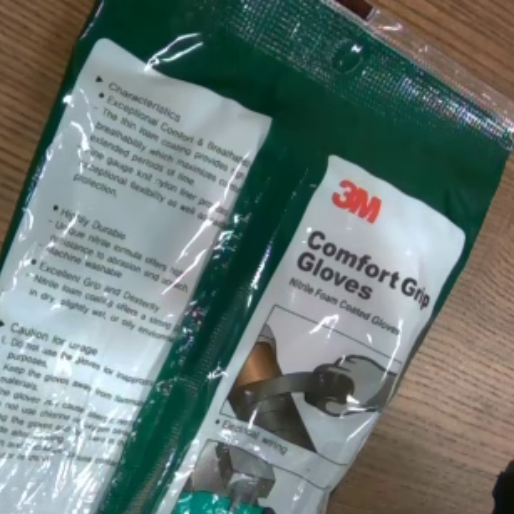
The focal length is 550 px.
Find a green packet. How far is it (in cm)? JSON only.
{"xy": [275, 148], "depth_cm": 15.2}
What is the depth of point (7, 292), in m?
0.142
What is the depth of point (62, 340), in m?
0.148
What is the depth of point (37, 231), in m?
0.141
